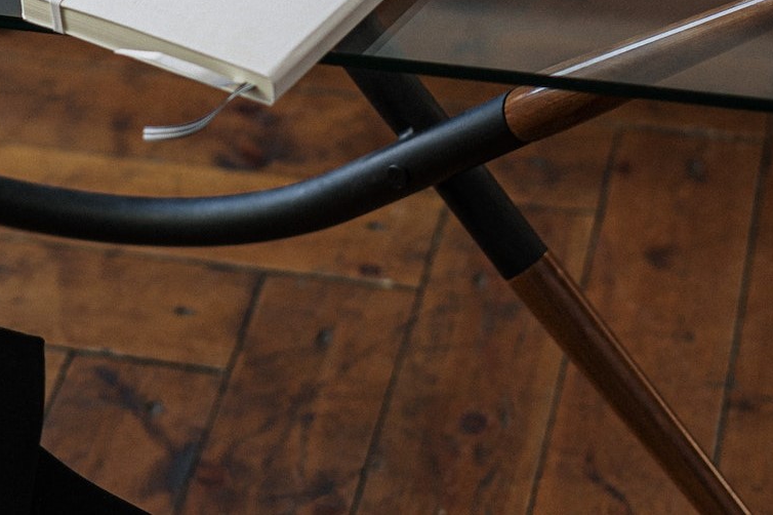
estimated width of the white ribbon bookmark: 0.2 in
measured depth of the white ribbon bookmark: 44.6 in
